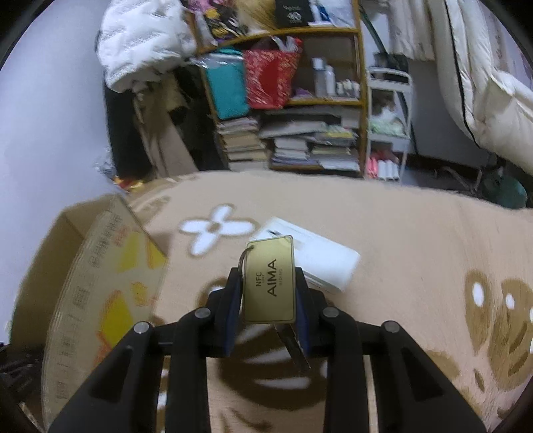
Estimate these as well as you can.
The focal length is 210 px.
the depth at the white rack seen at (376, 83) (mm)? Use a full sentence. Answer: The z-distance from the camera to the white rack seen at (376, 83) is 570 millimeters.
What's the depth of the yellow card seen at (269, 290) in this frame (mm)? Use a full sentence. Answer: The yellow card seen at (269, 290) appears at a camera distance of 103 millimeters.
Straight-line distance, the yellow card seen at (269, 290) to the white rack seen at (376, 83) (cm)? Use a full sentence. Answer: Measured point to point, the yellow card seen at (269, 290) and the white rack seen at (376, 83) are 84.2 centimeters apart.
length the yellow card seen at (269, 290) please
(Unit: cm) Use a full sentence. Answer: The length of the yellow card seen at (269, 290) is about 4.6 centimeters.
